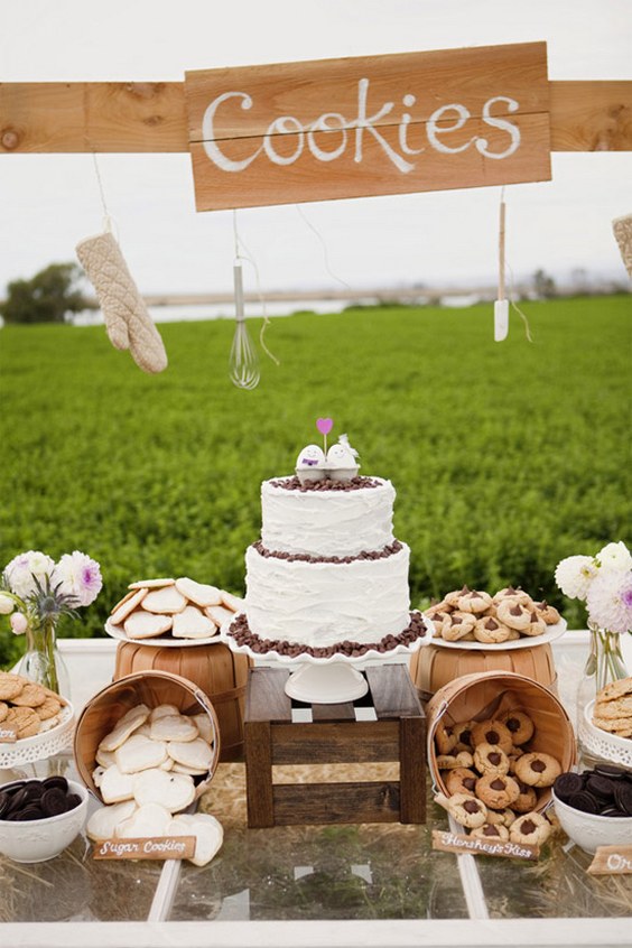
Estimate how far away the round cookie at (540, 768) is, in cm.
280.3
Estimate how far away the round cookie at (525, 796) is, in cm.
278.3
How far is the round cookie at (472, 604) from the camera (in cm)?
324.6
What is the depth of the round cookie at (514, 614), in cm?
316.8
